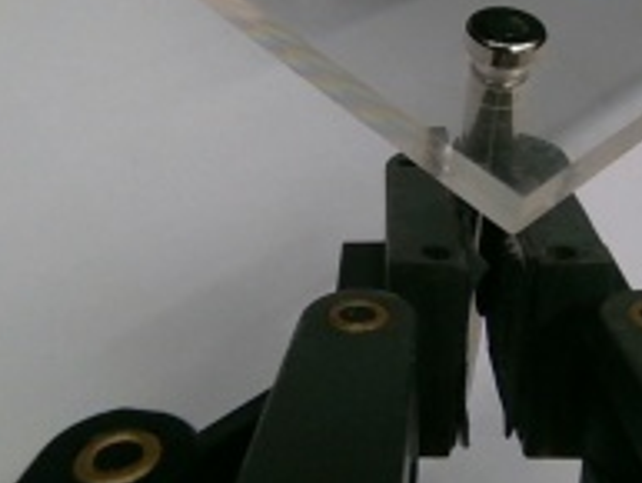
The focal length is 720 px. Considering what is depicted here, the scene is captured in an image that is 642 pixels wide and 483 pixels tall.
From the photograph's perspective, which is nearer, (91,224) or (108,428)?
(108,428)

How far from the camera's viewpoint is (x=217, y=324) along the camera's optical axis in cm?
13.9

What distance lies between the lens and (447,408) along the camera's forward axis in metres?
0.083

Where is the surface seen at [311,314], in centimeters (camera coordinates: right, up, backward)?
(-0.1, -0.7, -7.5)

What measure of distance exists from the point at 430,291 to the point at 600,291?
19mm

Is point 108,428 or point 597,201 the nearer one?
point 108,428

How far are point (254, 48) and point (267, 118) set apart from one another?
0.022m

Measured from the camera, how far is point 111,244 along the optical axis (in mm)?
145

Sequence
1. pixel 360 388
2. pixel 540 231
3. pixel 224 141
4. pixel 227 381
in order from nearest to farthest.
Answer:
pixel 360 388 < pixel 540 231 < pixel 227 381 < pixel 224 141

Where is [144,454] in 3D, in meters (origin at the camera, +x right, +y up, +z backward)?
(-0.014, -0.018, -0.063)

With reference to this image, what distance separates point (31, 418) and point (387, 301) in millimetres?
77

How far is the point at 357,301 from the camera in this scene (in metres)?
0.077

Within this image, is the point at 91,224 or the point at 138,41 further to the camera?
the point at 138,41

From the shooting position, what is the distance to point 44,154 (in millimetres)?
154

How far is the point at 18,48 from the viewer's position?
0.169m

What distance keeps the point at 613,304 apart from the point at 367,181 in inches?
3.66

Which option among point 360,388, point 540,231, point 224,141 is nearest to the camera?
point 360,388

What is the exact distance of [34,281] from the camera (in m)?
0.140

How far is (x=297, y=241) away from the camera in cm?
15.0

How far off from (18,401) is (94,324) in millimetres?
17

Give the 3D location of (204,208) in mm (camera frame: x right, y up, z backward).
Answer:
(-23, 7, -152)

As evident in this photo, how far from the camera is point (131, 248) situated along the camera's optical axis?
14.5 cm

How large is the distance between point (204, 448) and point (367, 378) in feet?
0.056
